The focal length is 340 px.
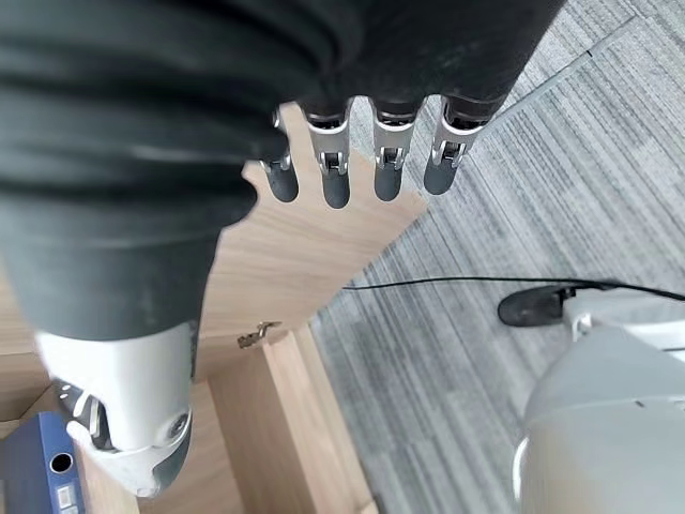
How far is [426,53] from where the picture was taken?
0.062 m

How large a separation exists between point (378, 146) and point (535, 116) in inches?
24.02

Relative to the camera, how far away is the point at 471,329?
0.642 m

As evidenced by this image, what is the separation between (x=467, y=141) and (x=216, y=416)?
951mm

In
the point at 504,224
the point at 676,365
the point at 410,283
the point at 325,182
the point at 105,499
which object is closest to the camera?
the point at 325,182

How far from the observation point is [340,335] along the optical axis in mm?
802

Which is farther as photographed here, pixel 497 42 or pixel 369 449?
pixel 369 449

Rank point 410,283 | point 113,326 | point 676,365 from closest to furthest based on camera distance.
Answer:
point 113,326 < point 676,365 < point 410,283

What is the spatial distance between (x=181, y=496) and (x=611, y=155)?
105.4 centimetres

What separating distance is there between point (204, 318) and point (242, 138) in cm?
55.4

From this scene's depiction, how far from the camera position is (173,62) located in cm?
4.1

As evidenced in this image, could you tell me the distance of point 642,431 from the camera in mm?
178

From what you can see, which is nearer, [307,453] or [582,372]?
[582,372]

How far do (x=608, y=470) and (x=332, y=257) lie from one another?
0.489 meters

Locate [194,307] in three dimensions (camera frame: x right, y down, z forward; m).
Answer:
(-0.023, 0.006, 0.060)

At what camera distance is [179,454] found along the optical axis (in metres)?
0.071

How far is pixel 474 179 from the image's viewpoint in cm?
65.2

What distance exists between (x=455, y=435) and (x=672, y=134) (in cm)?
60.8

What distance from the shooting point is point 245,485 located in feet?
2.785

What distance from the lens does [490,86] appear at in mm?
77

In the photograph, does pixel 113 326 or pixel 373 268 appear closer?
pixel 113 326

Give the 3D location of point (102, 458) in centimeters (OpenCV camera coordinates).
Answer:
(-4.1, 3.4, 6.1)

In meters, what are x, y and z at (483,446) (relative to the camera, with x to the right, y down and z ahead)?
(0.290, 0.319, 0.620)
